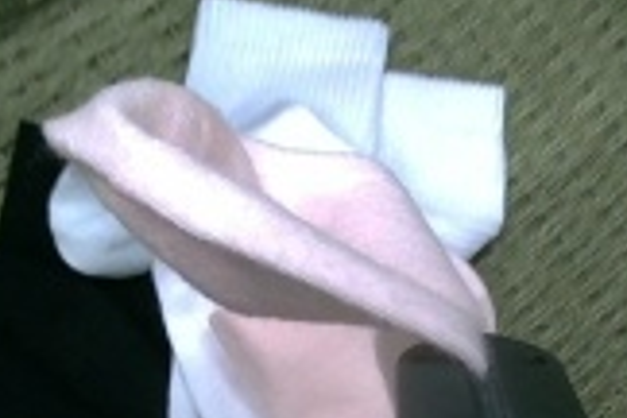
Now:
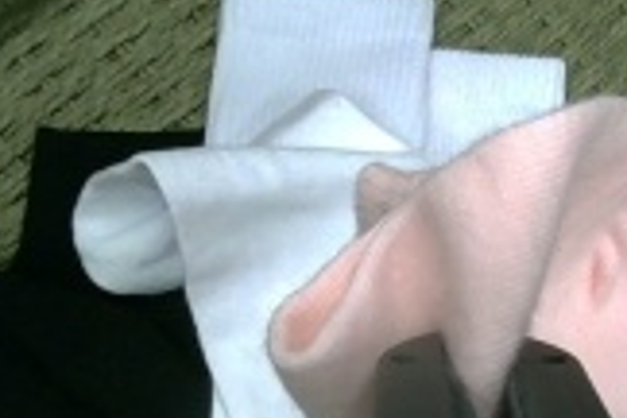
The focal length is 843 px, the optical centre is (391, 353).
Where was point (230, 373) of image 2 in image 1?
[190, 352]
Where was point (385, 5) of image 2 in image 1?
[344, 31]
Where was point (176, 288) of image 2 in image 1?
[143, 272]
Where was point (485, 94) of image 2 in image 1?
[432, 114]
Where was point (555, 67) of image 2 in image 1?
[496, 94]
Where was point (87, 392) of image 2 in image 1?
[53, 360]
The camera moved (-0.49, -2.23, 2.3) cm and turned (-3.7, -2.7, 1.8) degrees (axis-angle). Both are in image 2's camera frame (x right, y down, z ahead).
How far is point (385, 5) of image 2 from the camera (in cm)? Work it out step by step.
Same point in image 1: (344, 31)
Lens distortion: small
Without the rotation = (344, 31) rotated by (3.7, 2.7, -1.8) degrees = (372, -31)
Disparity in y = -31 − 5 = -36 px
Pixels from centre = -31 − 353 = -384 px
Depth = (focal length × move down − pixels from centre × move ahead) ÷ disparity = (843 × (-2.23) − (-384) × 2.3) ÷ (-36) = (-1879.89 − (-883.2)) ÷ (-36) = -996.69 ÷ (-36) = 27.7 cm
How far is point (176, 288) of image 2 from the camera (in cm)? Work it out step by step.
Same point in image 1: (143, 272)
Lens distortion: small
Without the rotation = (143, 272) rotated by (3.7, 2.7, -1.8) degrees = (181, 225)
Disparity in y = 225 − 288 = -63 px
Pixels from centre = 225 − 353 = -128 px
Depth = (focal length × move down − pixels from centre × move ahead) ÷ disparity = (843 × (-2.23) − (-128) × 2.3) ÷ (-63) = (-1879.89 − (-294.4)) ÷ (-63) = -1585.49 ÷ (-63) = 25.2 cm
